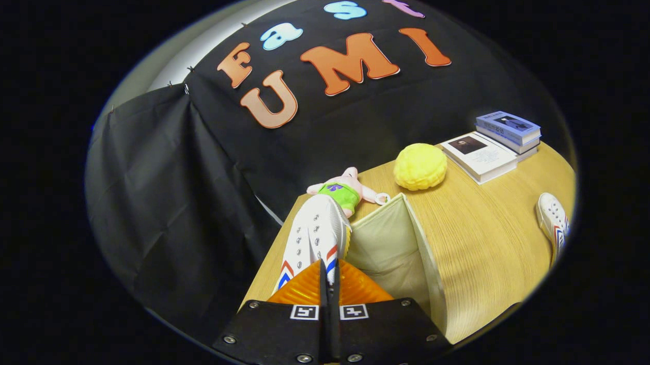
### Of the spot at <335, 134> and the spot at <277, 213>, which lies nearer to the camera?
the spot at <335, 134>

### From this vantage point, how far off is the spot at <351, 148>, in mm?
about 768 mm

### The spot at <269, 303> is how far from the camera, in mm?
about 63 mm

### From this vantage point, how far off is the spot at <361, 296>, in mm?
about 78 mm

